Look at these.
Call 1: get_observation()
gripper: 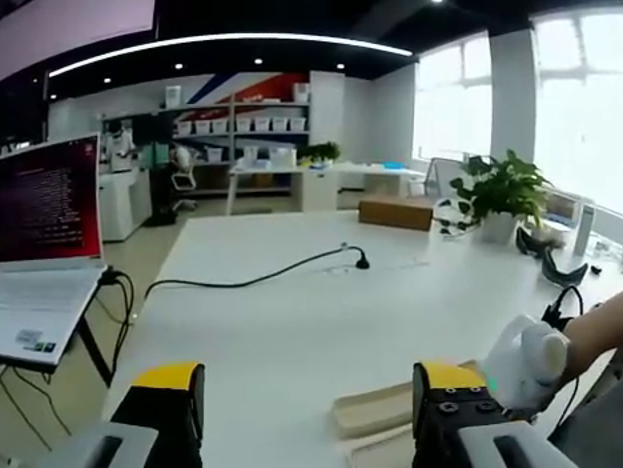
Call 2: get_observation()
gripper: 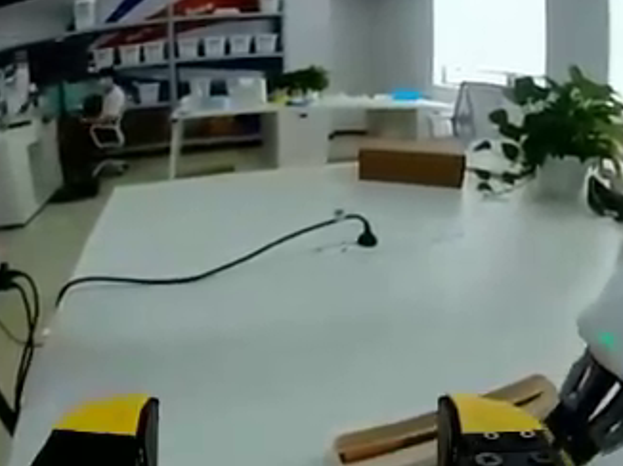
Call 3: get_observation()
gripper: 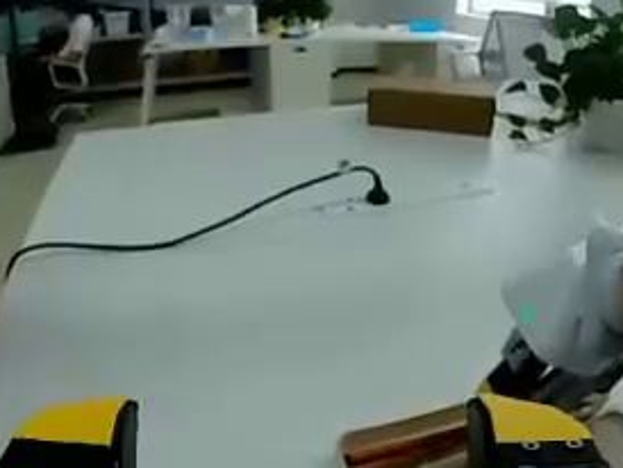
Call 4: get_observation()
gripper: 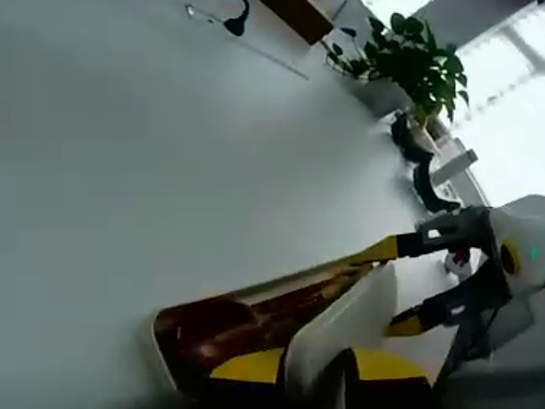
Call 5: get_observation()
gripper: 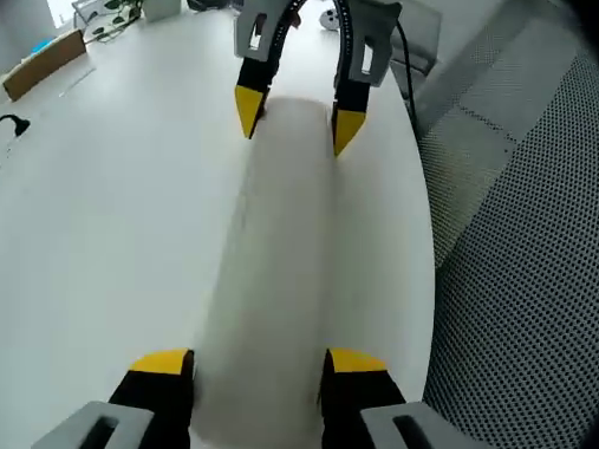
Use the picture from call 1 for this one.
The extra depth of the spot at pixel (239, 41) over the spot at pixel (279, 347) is 362.6 cm.
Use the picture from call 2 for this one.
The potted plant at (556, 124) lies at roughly 83.6 cm from the camera.
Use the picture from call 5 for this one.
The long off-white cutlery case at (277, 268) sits 10.6 cm from the camera.
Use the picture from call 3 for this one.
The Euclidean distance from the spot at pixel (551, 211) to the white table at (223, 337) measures 49.0 cm.
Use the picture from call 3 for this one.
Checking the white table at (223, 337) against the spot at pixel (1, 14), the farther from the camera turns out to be the spot at pixel (1, 14).
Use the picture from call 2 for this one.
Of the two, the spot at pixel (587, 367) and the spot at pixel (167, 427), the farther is the spot at pixel (167, 427).
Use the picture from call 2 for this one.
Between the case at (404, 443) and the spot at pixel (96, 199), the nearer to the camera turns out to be the case at (404, 443).
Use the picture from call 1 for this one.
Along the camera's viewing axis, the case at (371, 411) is 30.1 cm out.
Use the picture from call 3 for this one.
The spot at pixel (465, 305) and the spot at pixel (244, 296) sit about 23.3 cm from each other.
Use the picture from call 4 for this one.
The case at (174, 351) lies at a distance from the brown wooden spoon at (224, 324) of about 3.2 cm.
